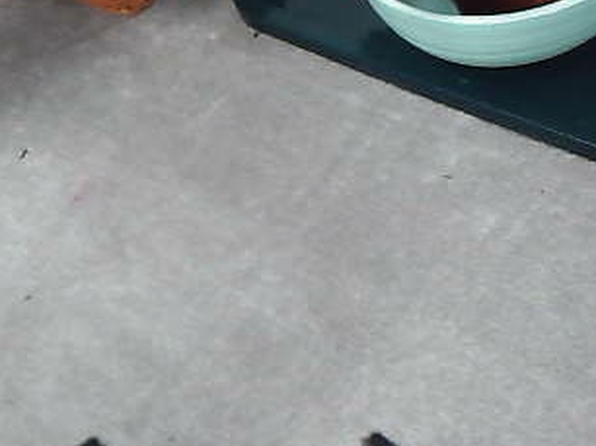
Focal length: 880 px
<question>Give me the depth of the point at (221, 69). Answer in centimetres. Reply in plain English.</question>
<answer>From where the picture was taken, the point at (221, 69) is about 39.8 cm away.</answer>
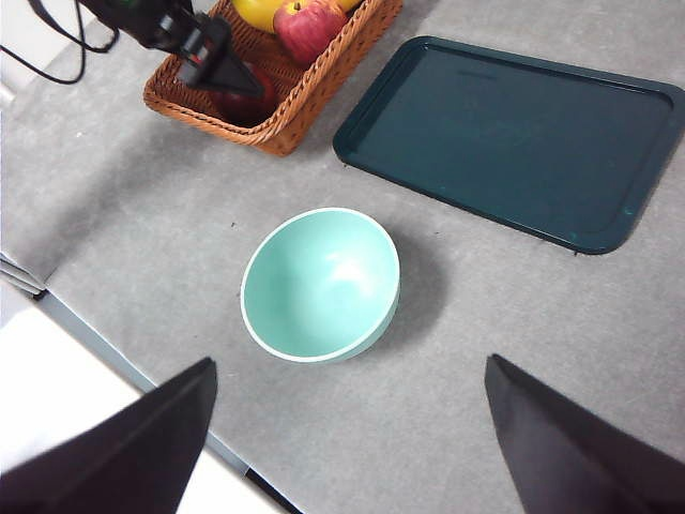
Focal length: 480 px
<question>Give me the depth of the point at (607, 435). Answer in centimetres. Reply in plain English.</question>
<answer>From where the picture was taken, the point at (607, 435) is about 8.2 cm away.</answer>
